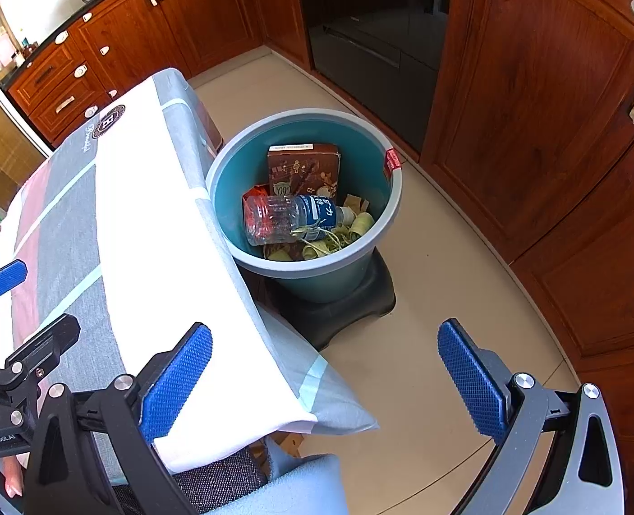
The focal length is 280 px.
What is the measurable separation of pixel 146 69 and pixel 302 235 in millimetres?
1259

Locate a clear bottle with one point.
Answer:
[293, 219]

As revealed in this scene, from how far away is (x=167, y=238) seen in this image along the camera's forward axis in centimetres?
22.5

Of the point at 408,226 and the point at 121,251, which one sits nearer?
the point at 121,251

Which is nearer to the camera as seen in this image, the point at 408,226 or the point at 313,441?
the point at 313,441

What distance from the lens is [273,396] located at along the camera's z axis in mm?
170

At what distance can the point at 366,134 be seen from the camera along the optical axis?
1.079 ft

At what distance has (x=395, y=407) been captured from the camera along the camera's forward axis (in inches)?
22.58

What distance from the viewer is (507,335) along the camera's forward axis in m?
0.58

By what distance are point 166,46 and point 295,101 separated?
713 millimetres

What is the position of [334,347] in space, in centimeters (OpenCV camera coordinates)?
(4.1, 21.9, 64.6)

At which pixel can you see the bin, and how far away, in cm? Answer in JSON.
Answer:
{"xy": [392, 190], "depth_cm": 28.1}

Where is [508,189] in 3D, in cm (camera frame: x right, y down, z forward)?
(38.7, -13.4, 45.0)

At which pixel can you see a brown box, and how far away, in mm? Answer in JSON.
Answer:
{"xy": [304, 167], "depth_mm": 383}

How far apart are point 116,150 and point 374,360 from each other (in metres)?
0.67

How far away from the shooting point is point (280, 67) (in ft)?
3.65

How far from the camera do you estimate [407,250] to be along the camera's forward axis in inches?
28.06

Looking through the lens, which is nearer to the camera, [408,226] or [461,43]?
[461,43]

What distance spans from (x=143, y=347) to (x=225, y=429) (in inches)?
3.81

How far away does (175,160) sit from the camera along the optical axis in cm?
26.4
